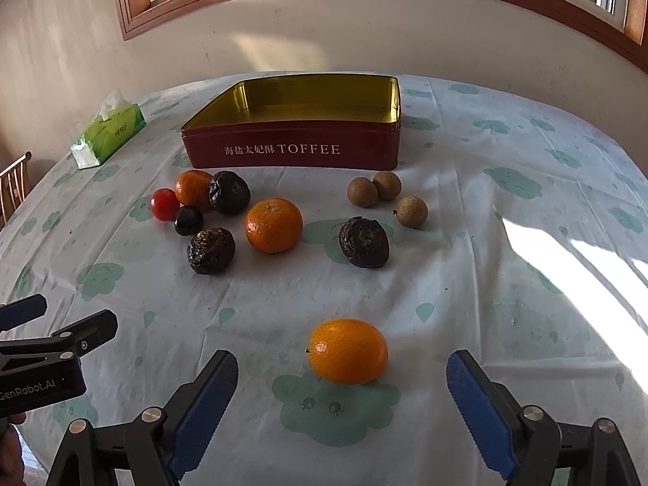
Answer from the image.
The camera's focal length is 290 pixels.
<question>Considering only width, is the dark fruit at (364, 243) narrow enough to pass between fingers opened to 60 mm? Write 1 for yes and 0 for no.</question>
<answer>1</answer>
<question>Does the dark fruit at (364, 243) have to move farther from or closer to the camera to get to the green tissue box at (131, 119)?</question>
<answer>Farther.</answer>
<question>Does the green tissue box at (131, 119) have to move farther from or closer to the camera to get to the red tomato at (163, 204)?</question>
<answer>Closer.</answer>
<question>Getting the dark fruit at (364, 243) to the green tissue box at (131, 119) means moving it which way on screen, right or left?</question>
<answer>Left.</answer>
